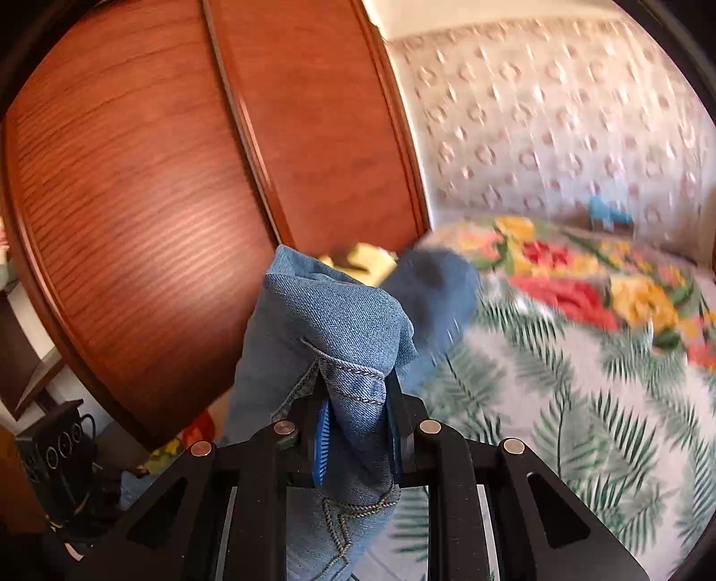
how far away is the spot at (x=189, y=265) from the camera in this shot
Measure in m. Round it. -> 0.61 meters
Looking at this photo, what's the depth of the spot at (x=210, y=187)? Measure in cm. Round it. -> 59 centimeters
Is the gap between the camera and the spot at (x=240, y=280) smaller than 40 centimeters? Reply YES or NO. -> NO
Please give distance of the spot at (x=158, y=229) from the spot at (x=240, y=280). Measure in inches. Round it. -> 11 inches
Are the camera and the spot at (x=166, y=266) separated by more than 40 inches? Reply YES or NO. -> NO
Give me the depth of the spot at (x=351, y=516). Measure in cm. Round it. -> 10 centimeters
